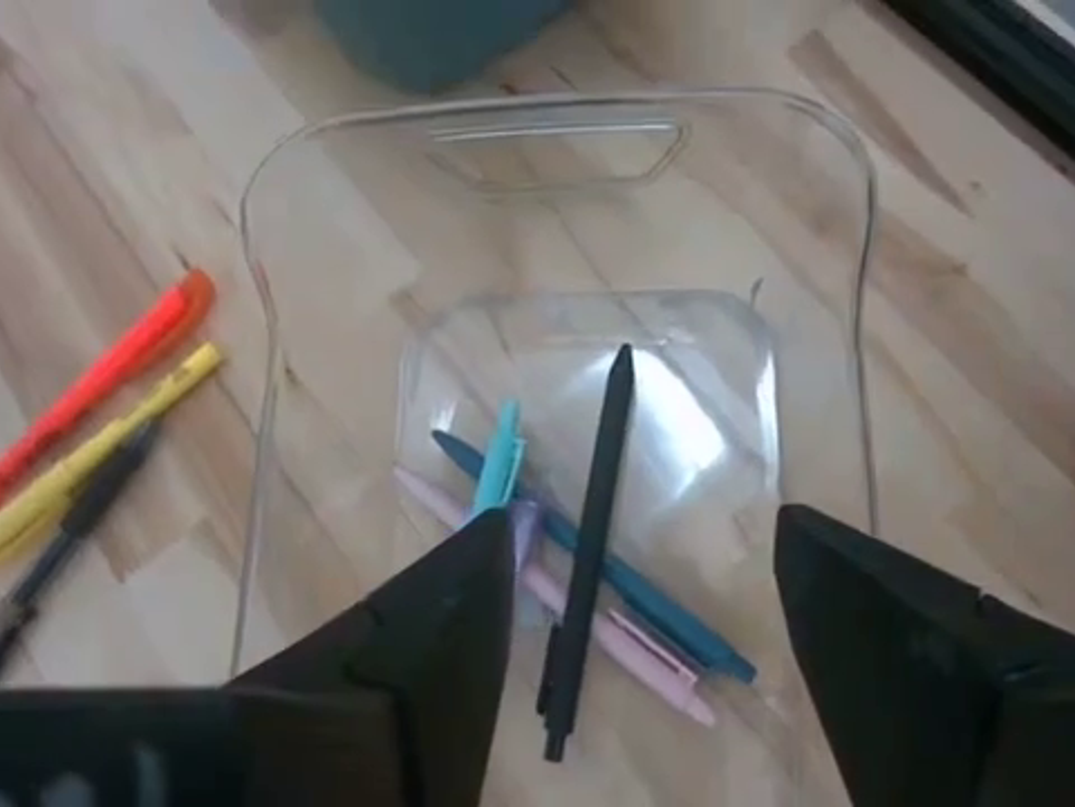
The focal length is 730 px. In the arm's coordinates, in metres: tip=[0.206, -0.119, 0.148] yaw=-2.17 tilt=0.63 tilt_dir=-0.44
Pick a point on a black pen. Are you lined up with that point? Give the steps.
Black pen: pixel (585, 539)
Where the gripper would land, going straight down: (656, 573)
Gap right in the image ~ -0.025 m
Gap up in the image ~ 0.012 m
Image right, in the arm's axes = (cos(yaw), sin(yaw)) = (cos(-2.17), sin(-2.17)) = (-0.564, -0.826)
Image up, in the arm's axes = (-sin(yaw), cos(yaw)) = (0.826, -0.564)
Move = gap right * image right + gap up * image up = -0.025 * (-0.564, -0.826) + 0.012 * (0.826, -0.564) = (0.024, 0.014) m
Target = tip + move = (0.206, -0.119) + (0.024, 0.014) = (0.230, -0.105) m
Distance to move = sqrt(0.024**2 + 0.014**2) = 0.028 m
Lined up (within 0.02 m)? 0.028 >= 0.02, so no
